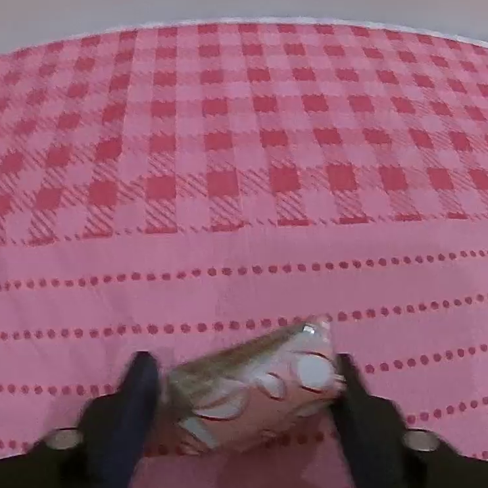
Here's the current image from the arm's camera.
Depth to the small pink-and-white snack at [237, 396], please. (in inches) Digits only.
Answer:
3.7
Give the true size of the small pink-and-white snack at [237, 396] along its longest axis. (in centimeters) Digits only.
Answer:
4.3
